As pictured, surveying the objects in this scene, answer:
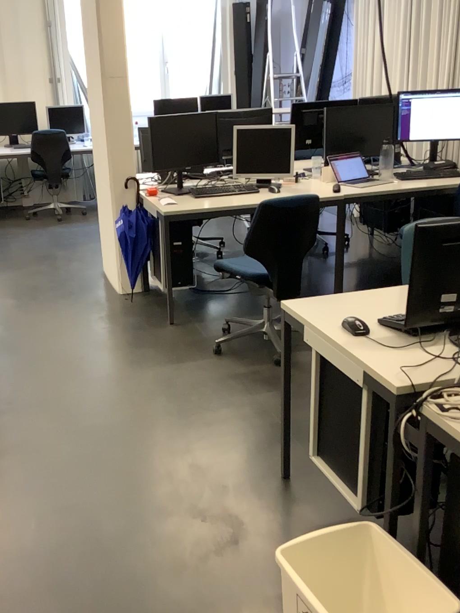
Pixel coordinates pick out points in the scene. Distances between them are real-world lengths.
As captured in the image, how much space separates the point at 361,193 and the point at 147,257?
1447 mm

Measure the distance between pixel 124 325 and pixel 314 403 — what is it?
7.36ft

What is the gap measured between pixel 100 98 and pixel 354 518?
3.49m

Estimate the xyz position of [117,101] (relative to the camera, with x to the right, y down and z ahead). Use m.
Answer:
(-0.77, -1.39, 4.90)

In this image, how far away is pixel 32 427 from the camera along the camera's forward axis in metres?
3.27

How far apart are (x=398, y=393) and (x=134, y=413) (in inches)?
67.9

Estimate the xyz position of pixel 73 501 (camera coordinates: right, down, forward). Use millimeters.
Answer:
(-594, 741, 2691)

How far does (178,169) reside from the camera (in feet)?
16.3

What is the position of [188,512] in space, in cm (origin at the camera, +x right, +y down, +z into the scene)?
(-15, 76, 263)

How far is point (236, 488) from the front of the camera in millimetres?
2783

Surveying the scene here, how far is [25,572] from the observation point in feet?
7.54

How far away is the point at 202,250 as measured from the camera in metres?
4.36

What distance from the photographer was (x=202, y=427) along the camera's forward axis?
326 centimetres

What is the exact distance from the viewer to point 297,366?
2.58 metres

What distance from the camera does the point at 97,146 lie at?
16.2 ft

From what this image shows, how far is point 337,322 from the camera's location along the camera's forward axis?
2.40m
